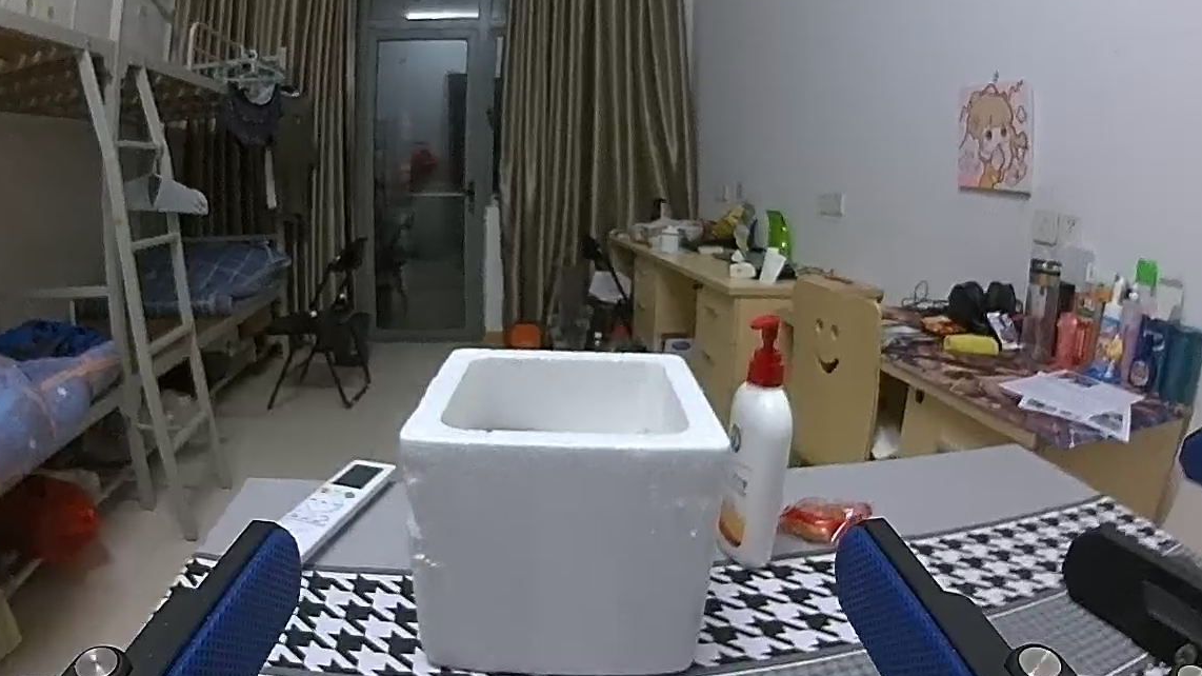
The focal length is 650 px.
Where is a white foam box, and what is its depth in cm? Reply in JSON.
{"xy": [558, 478], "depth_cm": 32.7}
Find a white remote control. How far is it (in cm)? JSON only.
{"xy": [353, 488], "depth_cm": 56.0}
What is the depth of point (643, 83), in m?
3.79
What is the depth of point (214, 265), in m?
3.11
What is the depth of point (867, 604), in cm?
9.7
